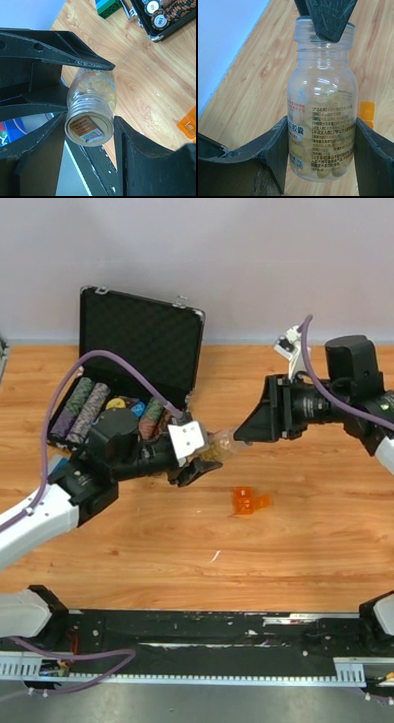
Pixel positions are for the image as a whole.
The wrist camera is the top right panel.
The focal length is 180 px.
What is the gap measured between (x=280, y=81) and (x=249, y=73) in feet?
0.42

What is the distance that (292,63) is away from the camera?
0.53 m

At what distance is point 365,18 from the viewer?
19.72 inches

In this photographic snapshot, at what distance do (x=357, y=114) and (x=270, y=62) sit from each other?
32.7 cm

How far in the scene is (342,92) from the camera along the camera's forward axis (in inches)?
4.00

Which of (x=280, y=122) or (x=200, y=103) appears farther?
(x=200, y=103)

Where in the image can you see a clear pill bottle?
[322, 102]

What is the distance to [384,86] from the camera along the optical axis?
38.0 cm

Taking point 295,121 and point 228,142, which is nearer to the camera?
point 295,121

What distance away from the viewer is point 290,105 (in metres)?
0.12

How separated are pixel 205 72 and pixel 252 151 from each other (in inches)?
23.63

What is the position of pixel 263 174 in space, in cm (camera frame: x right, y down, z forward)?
(-1.3, 3.1, 7.5)

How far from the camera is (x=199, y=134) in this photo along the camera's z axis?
404mm

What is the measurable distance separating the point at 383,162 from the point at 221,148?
423mm

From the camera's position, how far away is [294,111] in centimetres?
11.1

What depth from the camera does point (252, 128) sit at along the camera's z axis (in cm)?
48.0

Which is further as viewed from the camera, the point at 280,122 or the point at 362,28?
the point at 362,28

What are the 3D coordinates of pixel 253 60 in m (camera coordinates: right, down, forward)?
(-0.139, -0.125, 0.615)
